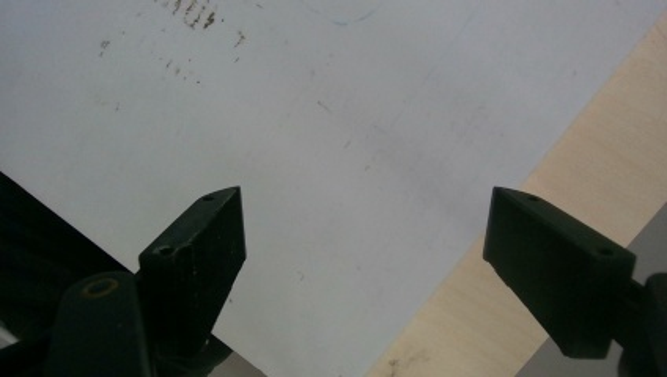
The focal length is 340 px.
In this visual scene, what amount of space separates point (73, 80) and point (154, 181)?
123 mm

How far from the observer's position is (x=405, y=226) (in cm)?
30.6

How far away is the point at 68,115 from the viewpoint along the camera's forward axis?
323mm

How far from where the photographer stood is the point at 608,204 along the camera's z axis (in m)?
0.31

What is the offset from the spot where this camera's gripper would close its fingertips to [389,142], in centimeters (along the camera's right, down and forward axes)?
(4.1, -4.7, 18.9)

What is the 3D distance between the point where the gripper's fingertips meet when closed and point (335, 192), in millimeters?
196

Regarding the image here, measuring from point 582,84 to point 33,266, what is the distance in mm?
629

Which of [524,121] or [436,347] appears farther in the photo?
[436,347]

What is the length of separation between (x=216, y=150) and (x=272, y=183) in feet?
0.20

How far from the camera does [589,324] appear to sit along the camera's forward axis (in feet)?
0.23

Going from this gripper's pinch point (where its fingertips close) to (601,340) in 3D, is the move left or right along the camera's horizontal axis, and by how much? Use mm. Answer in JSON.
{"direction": "right", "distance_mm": 47}

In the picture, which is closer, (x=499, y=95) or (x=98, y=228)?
(x=499, y=95)

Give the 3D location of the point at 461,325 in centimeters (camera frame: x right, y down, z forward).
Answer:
(12.3, 13.2, 32.6)

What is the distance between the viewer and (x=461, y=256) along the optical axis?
0.30 m

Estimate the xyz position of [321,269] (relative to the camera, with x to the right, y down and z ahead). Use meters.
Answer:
(-0.010, 0.075, 0.314)

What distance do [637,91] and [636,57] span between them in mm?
30

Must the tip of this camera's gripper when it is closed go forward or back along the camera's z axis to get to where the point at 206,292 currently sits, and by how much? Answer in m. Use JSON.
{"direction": "back", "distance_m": 0.035}

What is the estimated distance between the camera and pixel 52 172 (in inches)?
12.91

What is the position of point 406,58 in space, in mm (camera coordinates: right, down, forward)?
(64, -112, 296)

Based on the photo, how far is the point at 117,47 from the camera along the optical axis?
1.035 feet

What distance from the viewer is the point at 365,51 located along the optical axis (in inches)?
11.76

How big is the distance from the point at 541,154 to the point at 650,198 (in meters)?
0.11

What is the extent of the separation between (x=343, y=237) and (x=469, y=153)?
0.438 feet

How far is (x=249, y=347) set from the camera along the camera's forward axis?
1.066 feet
